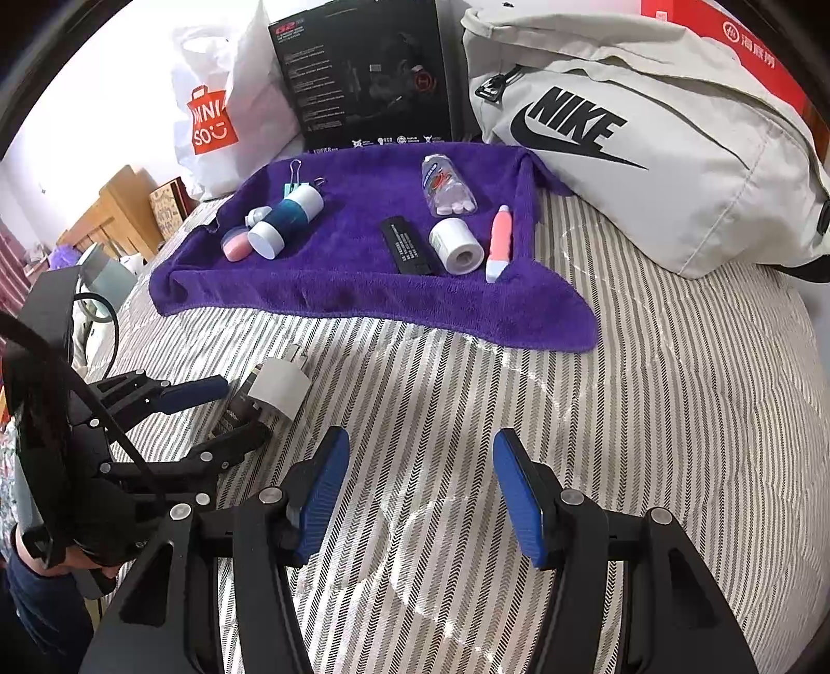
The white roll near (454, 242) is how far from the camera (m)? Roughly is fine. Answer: 0.19 meters
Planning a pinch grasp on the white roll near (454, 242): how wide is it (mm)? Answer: 26 millimeters
